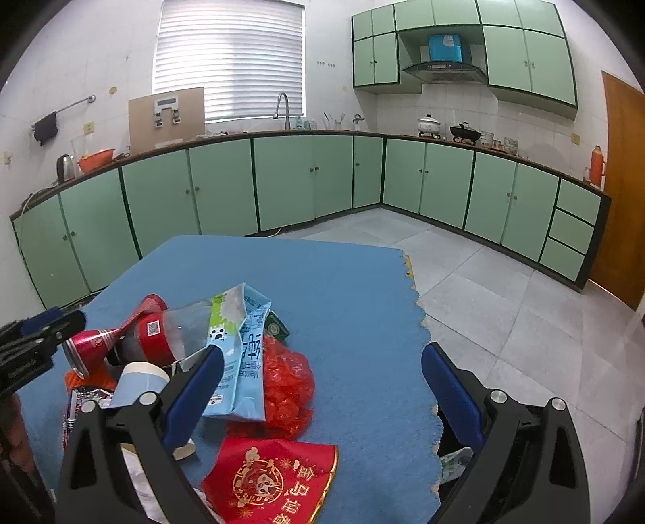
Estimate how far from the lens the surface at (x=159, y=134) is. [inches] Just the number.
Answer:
46.3
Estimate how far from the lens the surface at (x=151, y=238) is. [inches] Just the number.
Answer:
50.2
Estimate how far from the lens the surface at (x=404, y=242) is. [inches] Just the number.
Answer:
69.8
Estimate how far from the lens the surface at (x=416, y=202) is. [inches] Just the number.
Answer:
86.2
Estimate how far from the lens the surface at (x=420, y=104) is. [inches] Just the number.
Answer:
85.1
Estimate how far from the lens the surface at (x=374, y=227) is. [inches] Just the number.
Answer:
80.1
